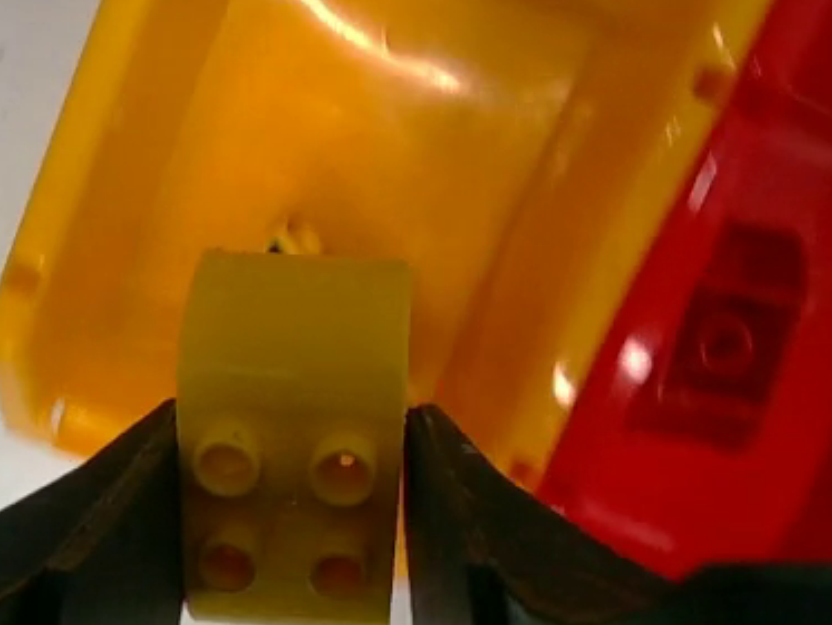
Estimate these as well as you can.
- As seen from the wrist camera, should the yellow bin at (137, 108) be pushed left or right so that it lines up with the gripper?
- Right.
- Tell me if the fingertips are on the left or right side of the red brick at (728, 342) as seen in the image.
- Left.
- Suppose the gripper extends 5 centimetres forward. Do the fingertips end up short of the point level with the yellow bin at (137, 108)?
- Yes.
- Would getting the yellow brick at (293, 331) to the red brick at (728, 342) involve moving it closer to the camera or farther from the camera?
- Farther.
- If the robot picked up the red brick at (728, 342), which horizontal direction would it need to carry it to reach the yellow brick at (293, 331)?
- Left.
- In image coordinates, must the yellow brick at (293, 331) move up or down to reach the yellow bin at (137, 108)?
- Up.
